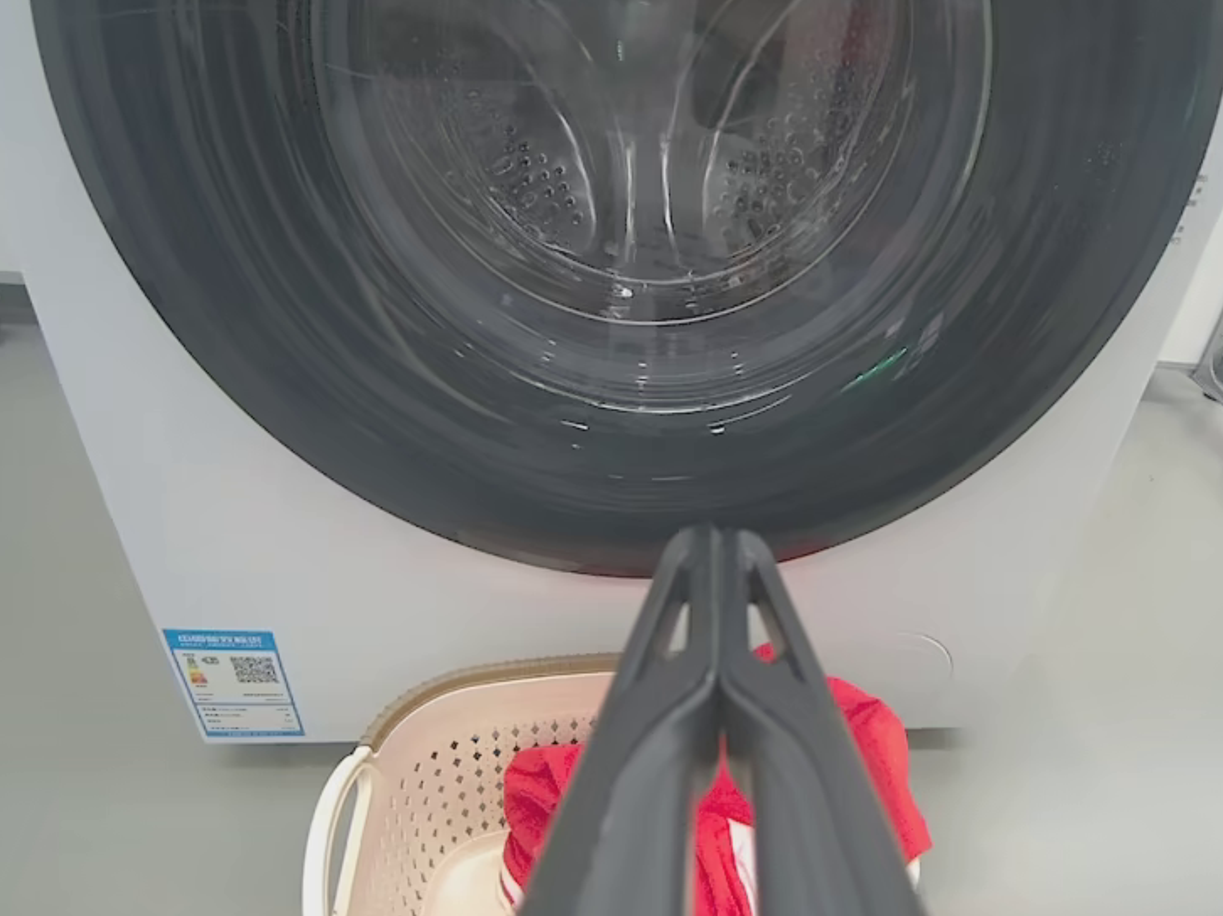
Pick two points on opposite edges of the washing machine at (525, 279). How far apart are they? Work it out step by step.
Actual size: about 47.6 cm
Edges: (27, 279), (1148, 279)
Size in the image = 1148 - 27 = 1121 px
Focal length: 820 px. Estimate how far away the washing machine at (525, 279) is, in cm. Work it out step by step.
Depth = focal length * actual size / size in the image = 820 * 47.6 / 1121 = 34.8 cm
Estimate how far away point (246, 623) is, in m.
0.46
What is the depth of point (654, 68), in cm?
35.9
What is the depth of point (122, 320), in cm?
35.3
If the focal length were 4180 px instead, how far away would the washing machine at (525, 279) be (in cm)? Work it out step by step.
Depth = focal length * actual size / size in the image = 4180 * 47.6 / 1121 = 177.5 cm
